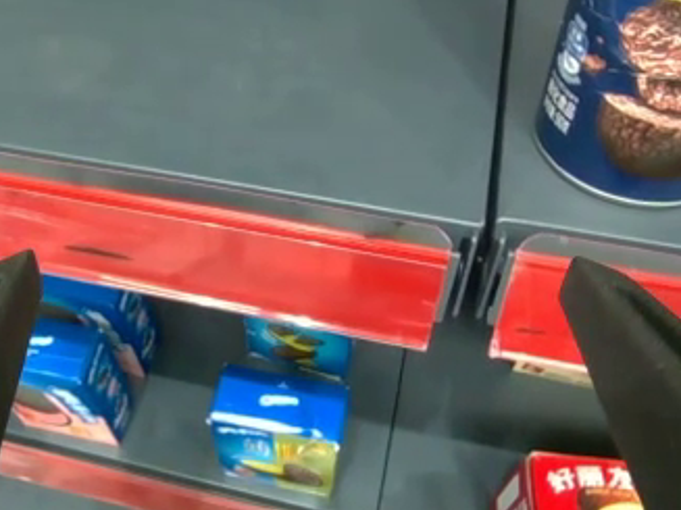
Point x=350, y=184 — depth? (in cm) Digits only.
24.6
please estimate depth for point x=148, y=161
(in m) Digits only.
0.250
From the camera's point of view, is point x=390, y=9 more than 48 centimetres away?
nope
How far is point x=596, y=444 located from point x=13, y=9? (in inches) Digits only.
22.9
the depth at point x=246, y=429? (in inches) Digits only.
19.9
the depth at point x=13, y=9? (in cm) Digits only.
30.0
